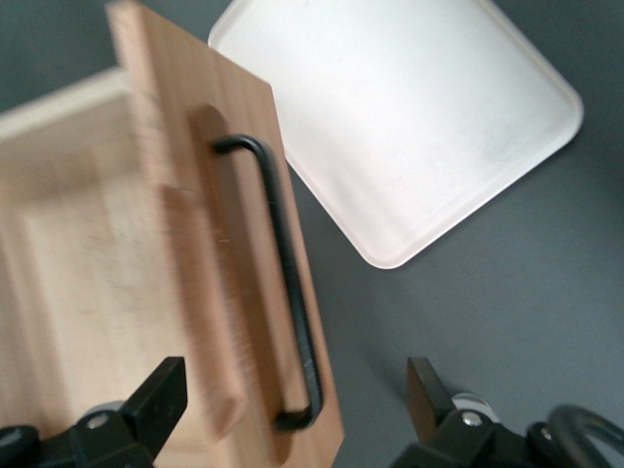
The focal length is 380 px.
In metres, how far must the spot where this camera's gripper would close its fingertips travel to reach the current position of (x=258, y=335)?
0.058

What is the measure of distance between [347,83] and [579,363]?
1.332 ft

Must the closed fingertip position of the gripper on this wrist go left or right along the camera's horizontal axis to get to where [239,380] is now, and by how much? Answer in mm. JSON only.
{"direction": "left", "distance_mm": 28}

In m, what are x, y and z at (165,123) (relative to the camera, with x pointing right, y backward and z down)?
(-0.069, -0.171, -0.051)

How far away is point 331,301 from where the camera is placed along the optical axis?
49.1 centimetres

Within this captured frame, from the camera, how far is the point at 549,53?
1.233 feet

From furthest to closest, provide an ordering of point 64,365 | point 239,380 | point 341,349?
point 341,349 > point 64,365 > point 239,380

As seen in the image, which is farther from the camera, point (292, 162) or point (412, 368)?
point (292, 162)

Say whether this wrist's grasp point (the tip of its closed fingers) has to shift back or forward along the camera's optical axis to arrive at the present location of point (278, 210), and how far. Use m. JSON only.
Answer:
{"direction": "forward", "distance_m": 0.048}

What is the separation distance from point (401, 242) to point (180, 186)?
0.322 metres

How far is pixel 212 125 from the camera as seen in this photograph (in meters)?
0.209

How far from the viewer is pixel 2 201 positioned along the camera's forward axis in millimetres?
344

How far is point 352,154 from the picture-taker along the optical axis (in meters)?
0.457

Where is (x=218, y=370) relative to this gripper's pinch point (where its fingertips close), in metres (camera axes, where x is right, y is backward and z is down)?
(-0.036, -0.021, 0.010)

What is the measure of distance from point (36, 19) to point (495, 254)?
775mm

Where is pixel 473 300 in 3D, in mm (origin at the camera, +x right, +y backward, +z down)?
(180, -430, 76)

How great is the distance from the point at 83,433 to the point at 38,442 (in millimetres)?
14

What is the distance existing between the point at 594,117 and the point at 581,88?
3.2 cm

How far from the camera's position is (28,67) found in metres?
0.624

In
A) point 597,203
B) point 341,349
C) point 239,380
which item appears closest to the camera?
point 239,380

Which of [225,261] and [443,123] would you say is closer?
[225,261]

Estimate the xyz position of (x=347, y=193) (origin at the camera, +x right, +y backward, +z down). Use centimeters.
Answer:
(3.8, -46.5, -5.1)

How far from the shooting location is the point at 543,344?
0.410 m

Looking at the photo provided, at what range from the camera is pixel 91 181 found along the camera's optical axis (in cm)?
31.3

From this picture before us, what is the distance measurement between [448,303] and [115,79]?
39.1 cm

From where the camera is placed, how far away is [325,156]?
0.469 meters
